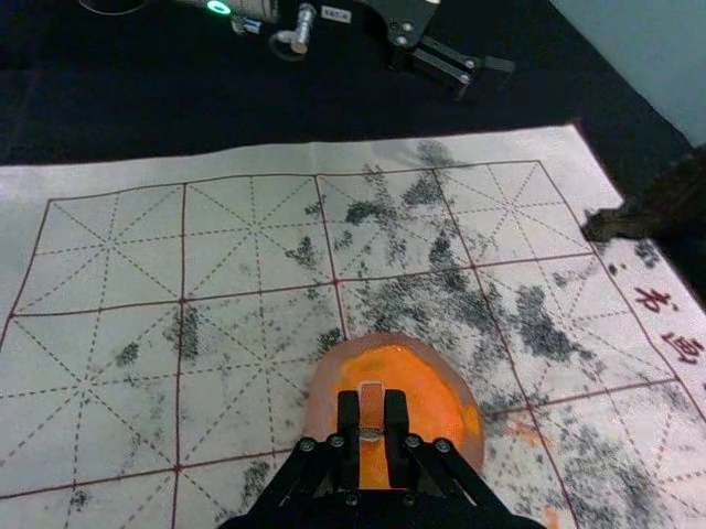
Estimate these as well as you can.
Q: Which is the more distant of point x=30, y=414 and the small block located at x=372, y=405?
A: point x=30, y=414
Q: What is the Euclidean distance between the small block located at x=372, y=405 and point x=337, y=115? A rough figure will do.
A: ~291 millimeters
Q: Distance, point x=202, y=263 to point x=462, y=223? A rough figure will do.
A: ~189 millimeters
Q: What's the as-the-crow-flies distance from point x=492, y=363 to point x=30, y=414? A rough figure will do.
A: ~260 millimeters
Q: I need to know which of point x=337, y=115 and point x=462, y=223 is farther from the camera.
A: point x=337, y=115
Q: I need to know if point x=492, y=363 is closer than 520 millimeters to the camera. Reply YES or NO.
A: YES
